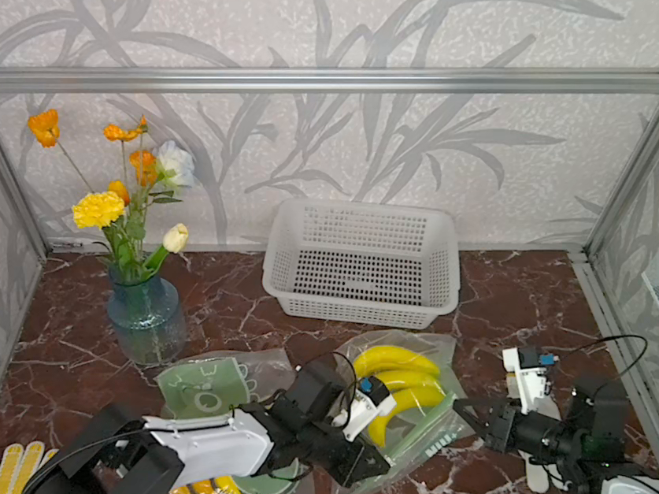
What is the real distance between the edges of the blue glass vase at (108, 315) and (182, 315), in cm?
12.2
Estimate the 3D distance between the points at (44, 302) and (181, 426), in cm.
70.4
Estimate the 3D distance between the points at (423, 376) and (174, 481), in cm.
59.9
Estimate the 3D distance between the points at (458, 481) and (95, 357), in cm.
66.7
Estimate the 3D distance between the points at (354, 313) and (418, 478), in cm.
30.7
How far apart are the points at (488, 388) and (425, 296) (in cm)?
22.0
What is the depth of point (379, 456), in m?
0.85
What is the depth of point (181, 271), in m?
1.20
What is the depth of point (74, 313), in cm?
112.8
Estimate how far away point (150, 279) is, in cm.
92.9
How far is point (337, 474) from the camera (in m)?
0.79
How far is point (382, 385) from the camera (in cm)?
80.8
